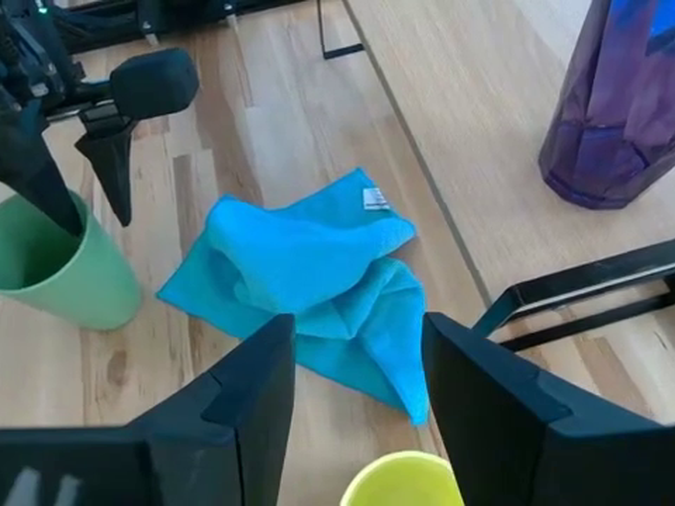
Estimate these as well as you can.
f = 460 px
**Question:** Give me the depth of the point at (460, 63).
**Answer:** 0.340 m or so.

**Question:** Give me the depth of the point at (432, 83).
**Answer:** 0.326 m or so.

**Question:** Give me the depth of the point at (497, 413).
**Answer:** 0.071 m or so.

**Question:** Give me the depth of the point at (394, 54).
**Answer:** 0.342 m or so.

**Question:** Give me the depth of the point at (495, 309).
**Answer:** 0.232 m or so.

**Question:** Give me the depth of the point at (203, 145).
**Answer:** 0.504 m or so.

